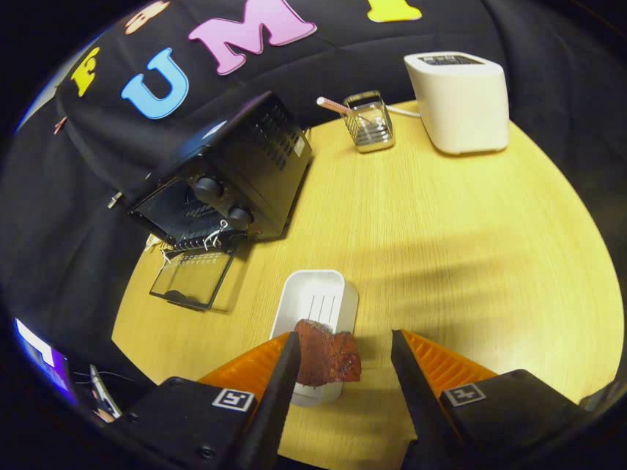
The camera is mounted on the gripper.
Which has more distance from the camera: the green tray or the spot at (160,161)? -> not in the image
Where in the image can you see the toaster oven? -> (224,178)
